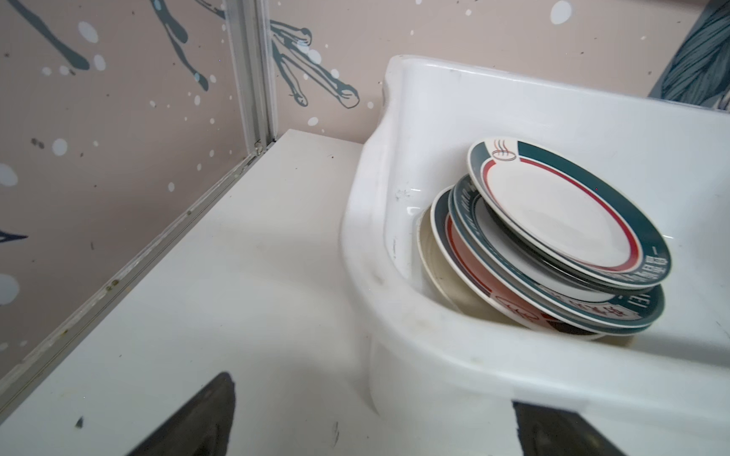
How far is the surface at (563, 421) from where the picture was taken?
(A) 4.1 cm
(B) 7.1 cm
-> B
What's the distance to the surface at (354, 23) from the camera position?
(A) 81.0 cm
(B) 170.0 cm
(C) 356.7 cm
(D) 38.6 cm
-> D
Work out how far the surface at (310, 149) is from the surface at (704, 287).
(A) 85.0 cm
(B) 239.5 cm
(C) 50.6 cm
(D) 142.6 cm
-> C
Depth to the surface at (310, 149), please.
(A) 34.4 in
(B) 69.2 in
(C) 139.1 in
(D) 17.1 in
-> D
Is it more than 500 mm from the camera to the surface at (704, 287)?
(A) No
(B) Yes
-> A
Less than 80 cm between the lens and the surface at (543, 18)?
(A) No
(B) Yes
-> B
